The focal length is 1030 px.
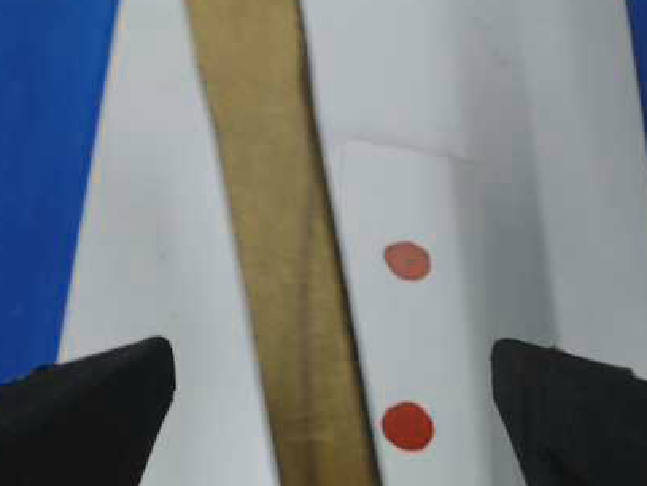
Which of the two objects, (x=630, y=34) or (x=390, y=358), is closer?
(x=390, y=358)

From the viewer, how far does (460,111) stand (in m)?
0.401

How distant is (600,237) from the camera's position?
38.6cm

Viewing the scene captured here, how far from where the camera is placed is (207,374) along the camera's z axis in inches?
13.01

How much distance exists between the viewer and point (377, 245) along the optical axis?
350 millimetres

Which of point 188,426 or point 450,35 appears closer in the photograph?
point 188,426

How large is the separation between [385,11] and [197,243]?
0.433 ft

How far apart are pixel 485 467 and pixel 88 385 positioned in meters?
0.221

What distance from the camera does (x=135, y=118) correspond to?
374mm

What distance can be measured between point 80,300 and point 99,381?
21.7cm

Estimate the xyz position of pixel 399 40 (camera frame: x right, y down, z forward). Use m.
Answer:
(0.030, -0.080, 0.412)

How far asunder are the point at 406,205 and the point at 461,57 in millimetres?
85

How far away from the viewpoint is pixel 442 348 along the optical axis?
335 millimetres

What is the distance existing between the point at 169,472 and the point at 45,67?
0.158 meters

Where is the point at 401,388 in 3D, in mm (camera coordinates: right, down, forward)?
(25, 46, 324)

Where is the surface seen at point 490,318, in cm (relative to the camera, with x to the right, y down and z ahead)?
(5.8, 2.6, 35.5)

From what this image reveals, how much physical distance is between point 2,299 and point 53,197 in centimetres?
4.1

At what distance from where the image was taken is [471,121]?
1.310ft

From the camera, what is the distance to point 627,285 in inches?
14.89

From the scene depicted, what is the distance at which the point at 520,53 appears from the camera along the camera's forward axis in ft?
1.387
